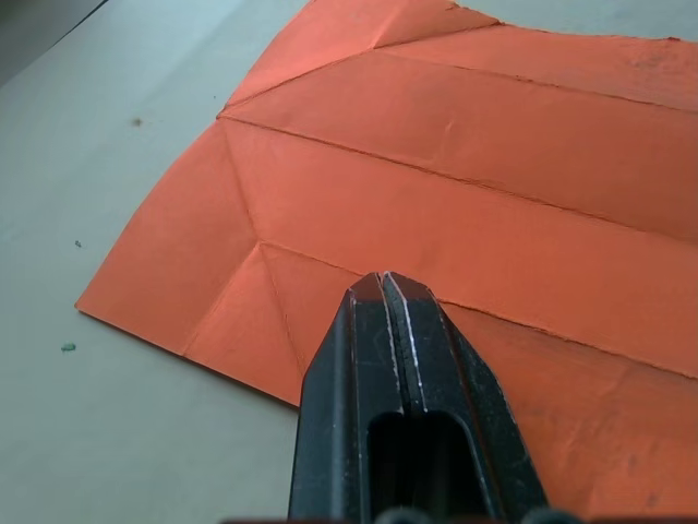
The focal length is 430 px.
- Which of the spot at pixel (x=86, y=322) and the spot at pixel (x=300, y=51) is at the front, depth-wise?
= spot at pixel (x=86, y=322)
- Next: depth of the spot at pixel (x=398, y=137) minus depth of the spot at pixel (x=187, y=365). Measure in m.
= 0.030
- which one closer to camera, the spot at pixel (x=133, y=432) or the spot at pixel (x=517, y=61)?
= spot at pixel (x=133, y=432)
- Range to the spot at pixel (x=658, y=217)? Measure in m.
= 0.104
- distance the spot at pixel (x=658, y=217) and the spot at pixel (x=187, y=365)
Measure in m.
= 0.117
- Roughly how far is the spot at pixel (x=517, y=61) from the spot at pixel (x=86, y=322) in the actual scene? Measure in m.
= 0.145
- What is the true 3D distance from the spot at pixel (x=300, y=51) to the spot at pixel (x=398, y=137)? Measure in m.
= 0.052
